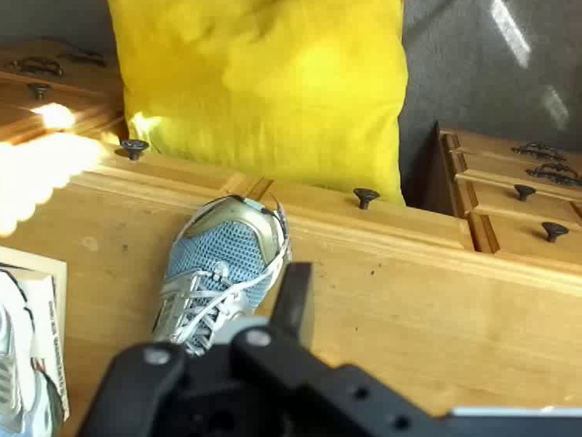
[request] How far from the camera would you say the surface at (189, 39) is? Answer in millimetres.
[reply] 750 mm
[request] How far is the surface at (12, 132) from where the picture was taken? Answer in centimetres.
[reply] 68.5 cm
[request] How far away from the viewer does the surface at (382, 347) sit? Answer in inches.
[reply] 23.6 in
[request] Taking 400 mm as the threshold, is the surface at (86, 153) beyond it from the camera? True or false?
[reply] true
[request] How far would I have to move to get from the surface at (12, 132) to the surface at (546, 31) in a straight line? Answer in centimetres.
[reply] 98.2 cm
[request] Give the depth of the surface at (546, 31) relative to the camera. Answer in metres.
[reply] 1.120 m
